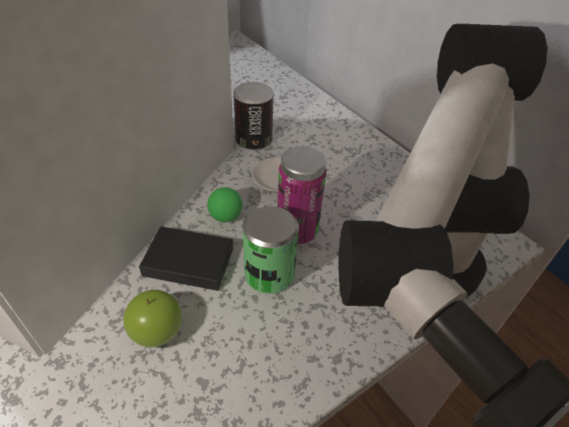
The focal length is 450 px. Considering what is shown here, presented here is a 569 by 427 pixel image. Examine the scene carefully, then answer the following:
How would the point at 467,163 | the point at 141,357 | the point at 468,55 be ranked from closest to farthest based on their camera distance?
the point at 467,163, the point at 468,55, the point at 141,357

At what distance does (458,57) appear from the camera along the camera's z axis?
1.715 ft

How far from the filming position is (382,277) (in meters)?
0.416

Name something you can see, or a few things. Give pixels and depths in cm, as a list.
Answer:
- box [187,258]: 64.6 cm
- jar [302,188]: 61.3 cm
- can [269,248]: 56.2 cm

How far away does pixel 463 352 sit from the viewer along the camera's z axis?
0.383 meters

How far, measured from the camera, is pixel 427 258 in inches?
16.44

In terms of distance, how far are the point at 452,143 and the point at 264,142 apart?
45.0cm

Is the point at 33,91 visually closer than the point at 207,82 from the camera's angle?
Yes

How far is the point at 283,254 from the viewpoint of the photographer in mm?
577

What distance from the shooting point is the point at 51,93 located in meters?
0.438

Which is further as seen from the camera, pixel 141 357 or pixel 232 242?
pixel 232 242

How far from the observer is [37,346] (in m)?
0.547

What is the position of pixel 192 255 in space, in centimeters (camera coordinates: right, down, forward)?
(-13.4, 6.2, 64.9)

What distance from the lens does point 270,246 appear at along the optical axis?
56.1cm

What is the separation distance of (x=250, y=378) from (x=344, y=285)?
0.629 ft

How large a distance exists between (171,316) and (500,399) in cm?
36.5

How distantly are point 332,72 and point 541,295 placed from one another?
1.284 metres

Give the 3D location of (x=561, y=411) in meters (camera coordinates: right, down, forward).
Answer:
(0.226, 0.161, 0.364)
